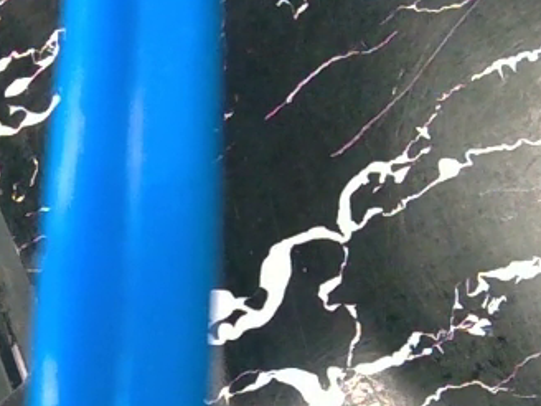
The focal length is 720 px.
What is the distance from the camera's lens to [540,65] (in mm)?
257

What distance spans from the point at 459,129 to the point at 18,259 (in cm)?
19.2

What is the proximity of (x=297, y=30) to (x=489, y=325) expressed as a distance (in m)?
0.125

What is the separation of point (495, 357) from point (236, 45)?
0.146 metres

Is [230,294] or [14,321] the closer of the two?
[230,294]

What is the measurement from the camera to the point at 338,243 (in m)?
0.271

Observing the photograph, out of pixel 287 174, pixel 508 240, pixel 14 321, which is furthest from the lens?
pixel 14 321

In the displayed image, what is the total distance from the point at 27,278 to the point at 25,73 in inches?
3.75

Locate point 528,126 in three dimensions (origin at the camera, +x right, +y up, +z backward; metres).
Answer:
(0.080, 0.024, -0.256)

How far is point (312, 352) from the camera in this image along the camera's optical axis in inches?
10.67

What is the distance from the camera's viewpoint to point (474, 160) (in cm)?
26.0

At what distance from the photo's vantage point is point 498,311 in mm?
255

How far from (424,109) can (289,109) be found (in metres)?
0.047

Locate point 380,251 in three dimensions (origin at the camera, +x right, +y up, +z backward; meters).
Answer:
(0.037, -0.018, -0.267)

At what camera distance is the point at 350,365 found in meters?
0.267

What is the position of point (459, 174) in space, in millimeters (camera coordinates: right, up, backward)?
(61, 9, -262)

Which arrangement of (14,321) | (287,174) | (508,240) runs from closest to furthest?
(508,240) → (287,174) → (14,321)

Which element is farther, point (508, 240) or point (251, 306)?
point (251, 306)

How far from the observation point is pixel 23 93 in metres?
0.320

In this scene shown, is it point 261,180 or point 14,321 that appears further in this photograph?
point 14,321

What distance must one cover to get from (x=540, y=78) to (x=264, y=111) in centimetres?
9.1

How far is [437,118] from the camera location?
265 mm

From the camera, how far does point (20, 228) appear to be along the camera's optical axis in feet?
1.037
